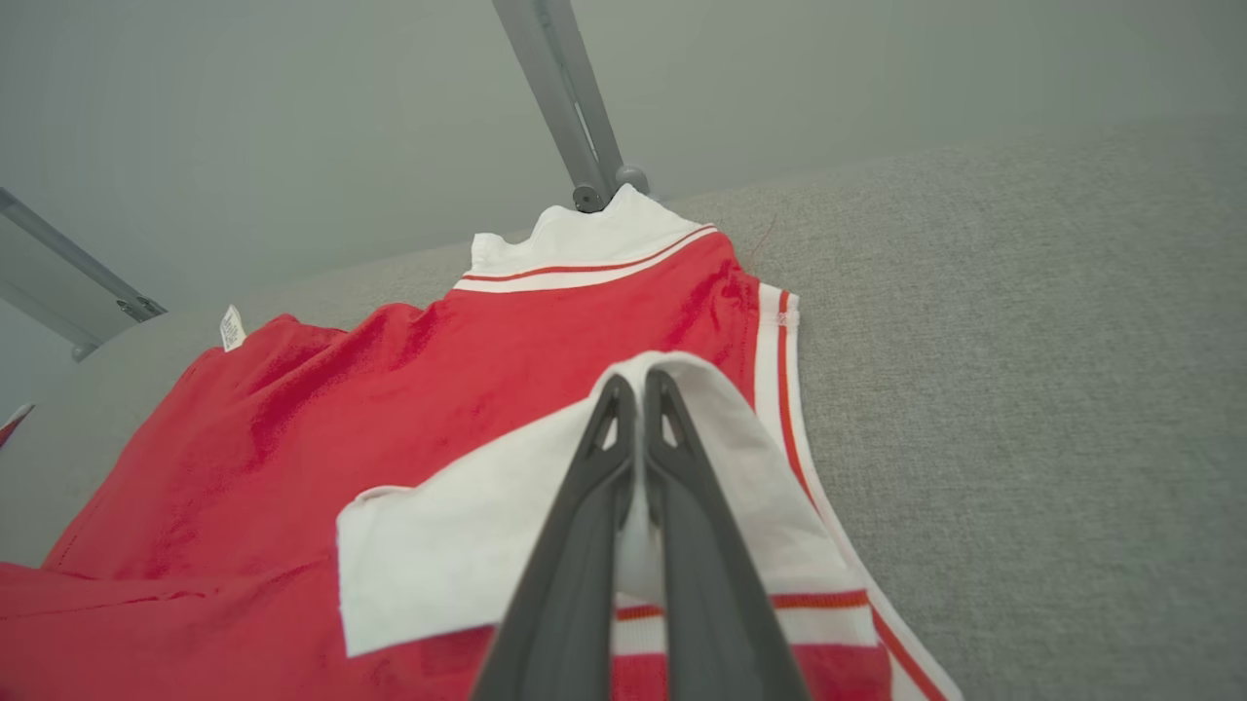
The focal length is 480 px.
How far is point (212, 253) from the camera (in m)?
0.73
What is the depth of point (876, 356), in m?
0.19
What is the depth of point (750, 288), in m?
0.21
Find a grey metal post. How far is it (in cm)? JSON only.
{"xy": [571, 107], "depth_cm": 51.3}
